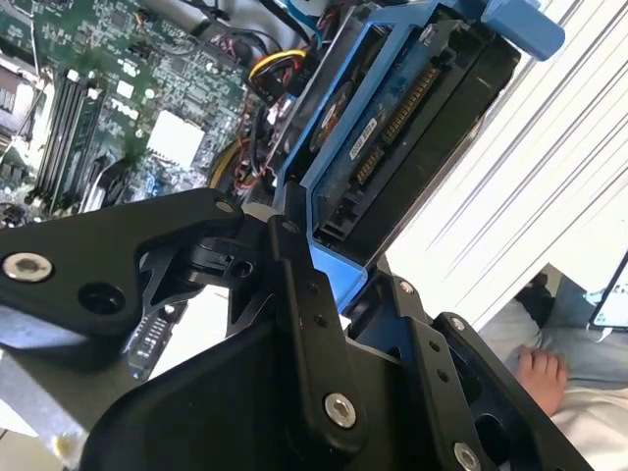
(1) What's the z-distance of the spot at pixel (459, 341) from the camera in inches? Digits only.
Solution: 4.2
(2) I want to know how far the spot at pixel (299, 325) is from the spot at pixel (217, 183). Give it in inches. Digits only.
Solution: 10.9
(3) For the log: distance between the spot at pixel (459, 341) and the spot at pixel (497, 56) in inches? Digits only.
Solution: 3.1
